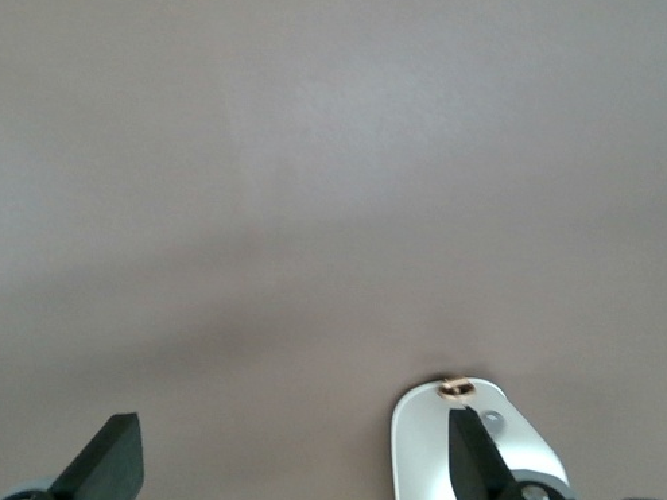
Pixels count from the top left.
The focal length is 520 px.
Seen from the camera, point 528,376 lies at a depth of 60.9 cm.
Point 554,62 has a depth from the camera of 55.6 cm.
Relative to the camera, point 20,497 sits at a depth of 10.9 cm.
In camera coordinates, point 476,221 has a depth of 57.7 cm.
